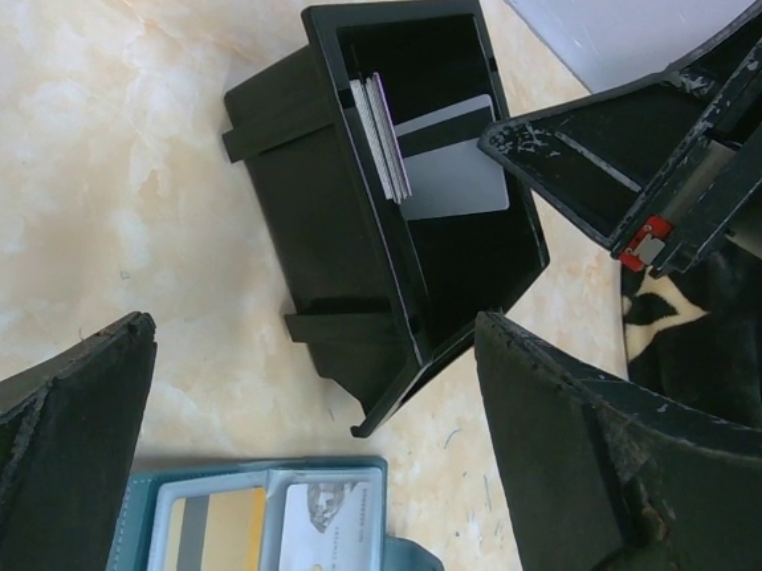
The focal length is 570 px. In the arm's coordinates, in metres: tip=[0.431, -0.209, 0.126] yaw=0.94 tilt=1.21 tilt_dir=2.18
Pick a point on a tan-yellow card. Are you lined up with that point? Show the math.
Tan-yellow card: at (227, 530)
Going straight down, the gripper lands at: (137, 344)
Error right in the picture ≈ 0.039 m
Error up in the picture ≈ -0.073 m
Picture right, in the arm's axes = (cos(yaw), sin(yaw)) = (cos(0.94), sin(0.94)) = (0.590, 0.808)
Picture up, in the arm's axes = (-sin(yaw), cos(yaw)) = (-0.808, 0.590)
Move = error right · picture right + error up · picture up = 0.039 · (0.590, 0.808) + (-0.073) · (-0.808, 0.590) = (0.082, -0.012) m
New position = tip + move = (0.431, -0.209) + (0.082, -0.012) = (0.513, -0.221) m
Length of the move = √(0.082² + (-0.012)²) = 0.083 m
Lined up (within 0.02 m)? 0.083 ≥ 0.02, so no
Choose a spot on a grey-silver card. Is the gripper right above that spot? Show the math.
Grey-silver card: at (338, 525)
Going straight down, the gripper lands at: (137, 344)
Error right in the picture ≈ 0.103 m
Error up in the picture ≈ -0.081 m
Picture right, in the arm's axes = (cos(yaw), sin(yaw)) = (cos(0.94), sin(0.94)) = (0.590, 0.808)
Picture up, in the arm's axes = (-sin(yaw), cos(yaw)) = (-0.808, 0.590)
Move = error right · picture right + error up · picture up = 0.103 · (0.590, 0.808) + (-0.081) · (-0.808, 0.590) = (0.126, 0.035) m
New position = tip + move = (0.431, -0.209) + (0.126, 0.035) = (0.557, -0.174) m
Length of the move = √(0.126² + 0.035²) = 0.131 m
Lined up (within 0.02 m)? 0.131 ≥ 0.02, so no
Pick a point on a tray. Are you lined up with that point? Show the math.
Tray: at (272, 96)
Going straight down, the gripper lands at: (137, 344)
Error right in the picture ≈ 0.036 m
Error up in the picture ≈ 0.105 m
Picture right, in the arm's axes = (cos(yaw), sin(yaw)) = (cos(0.94), sin(0.94)) = (0.590, 0.808)
Picture up, in the arm's axes = (-sin(yaw), cos(yaw)) = (-0.808, 0.590)
Move = error right · picture right + error up · picture up = 0.036 · (0.590, 0.808) + 0.105 · (-0.808, 0.590) = (-0.064, 0.091) m
New position = tip + move = (0.431, -0.209) + (-0.064, 0.091) = (0.367, -0.118) m
Length of the move = √((-0.064)² + 0.091²) = 0.111 m
Lined up (within 0.02 m)? 0.111 ≥ 0.02, so no
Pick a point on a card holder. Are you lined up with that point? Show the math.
Card holder: at (138, 518)
Going straight down, the gripper lands at: (137, 344)
Error right in the picture ≈ -0.003 m
Error up in the picture ≈ -0.062 m
Picture right, in the arm's axes = (cos(yaw), sin(yaw)) = (cos(0.94), sin(0.94)) = (0.590, 0.808)
Picture up, in the arm's axes = (-sin(yaw), cos(yaw)) = (-0.808, 0.590)
Move = error right · picture right + error up · picture up = -0.003 · (0.590, 0.808) + (-0.062) · (-0.808, 0.590) = (0.048, -0.039) m
New position = tip + move = (0.431, -0.209) + (0.048, -0.039) = (0.479, -0.248) m
Length of the move = √(0.048² + (-0.039)²) = 0.062 m
Lined up (within 0.02 m)? 0.062 ≥ 0.02, so no
